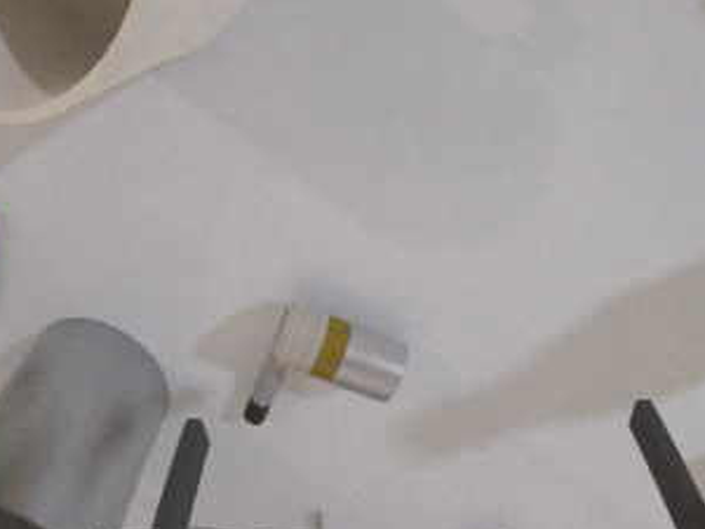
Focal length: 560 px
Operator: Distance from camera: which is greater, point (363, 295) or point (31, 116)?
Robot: point (363, 295)
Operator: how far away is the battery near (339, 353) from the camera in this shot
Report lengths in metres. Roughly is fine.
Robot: 0.21 m
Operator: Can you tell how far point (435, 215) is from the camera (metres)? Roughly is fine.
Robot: 0.20 m
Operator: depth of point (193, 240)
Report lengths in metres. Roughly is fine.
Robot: 0.21 m
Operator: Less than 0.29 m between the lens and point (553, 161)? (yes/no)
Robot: yes
